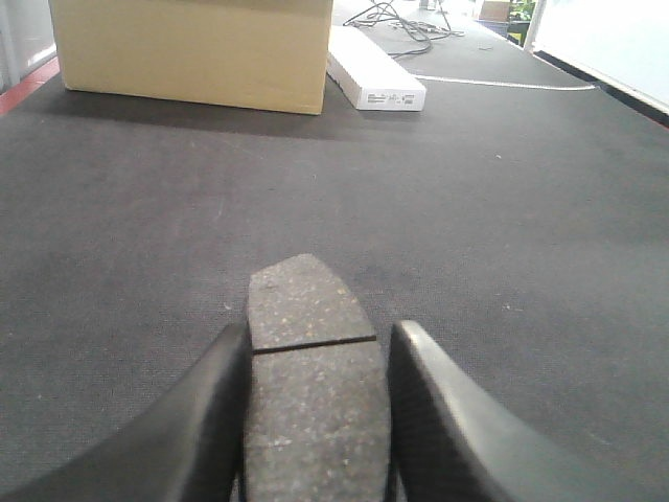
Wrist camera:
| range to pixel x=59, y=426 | 14 in |
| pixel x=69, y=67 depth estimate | 34 in |
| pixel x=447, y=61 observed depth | 57 in |
